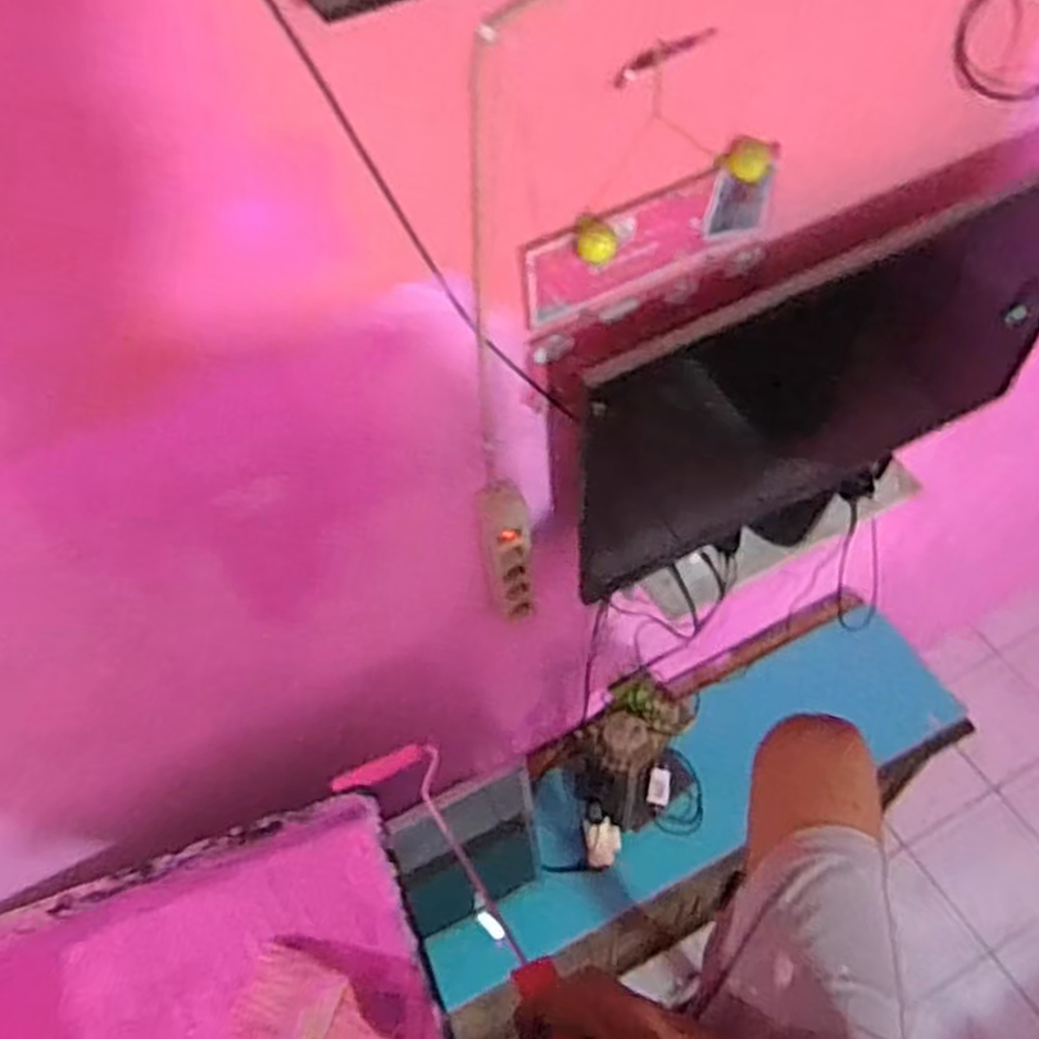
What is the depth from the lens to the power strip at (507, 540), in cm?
126.0
